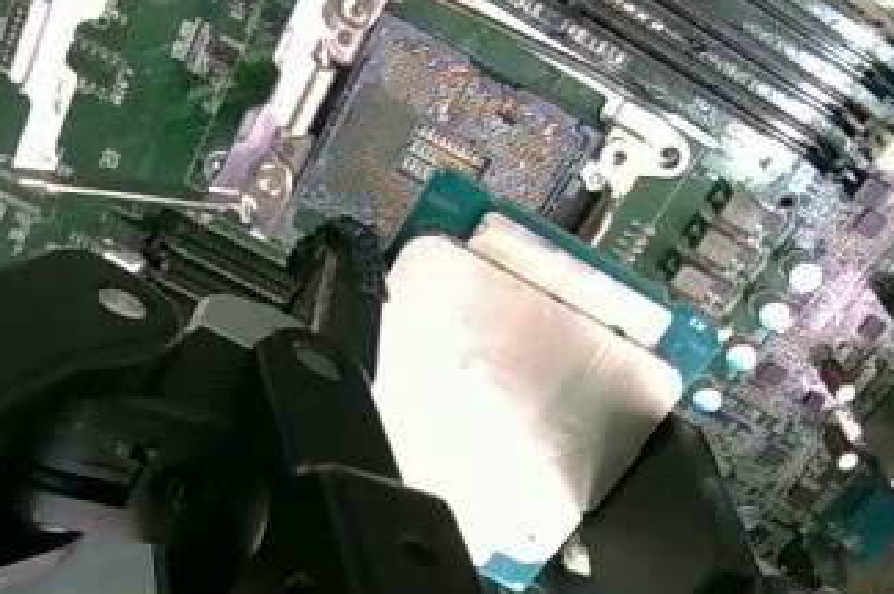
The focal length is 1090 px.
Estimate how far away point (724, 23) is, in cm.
24.5
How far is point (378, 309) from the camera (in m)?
0.133
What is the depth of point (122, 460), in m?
0.105
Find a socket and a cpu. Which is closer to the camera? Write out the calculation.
Socket: pixel (447, 116), depth ≈ 25.8 cm
Cpu: pixel (499, 402), depth ≈ 15.2 cm
Compare the depths: 15.2 < 25.8
Closer: cpu
